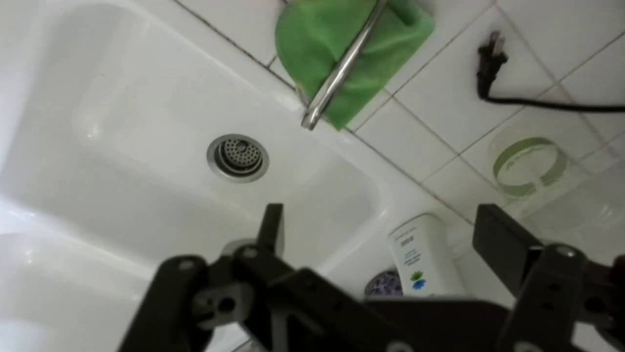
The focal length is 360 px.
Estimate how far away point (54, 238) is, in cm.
51.5
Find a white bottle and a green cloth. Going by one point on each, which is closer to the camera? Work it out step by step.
White bottle: pixel (417, 243), depth ≈ 44.0 cm
Green cloth: pixel (320, 23), depth ≈ 29.8 cm
Comparison: 29.8 < 44.0
Answer: green cloth
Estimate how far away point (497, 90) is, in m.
0.348
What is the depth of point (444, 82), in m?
0.344
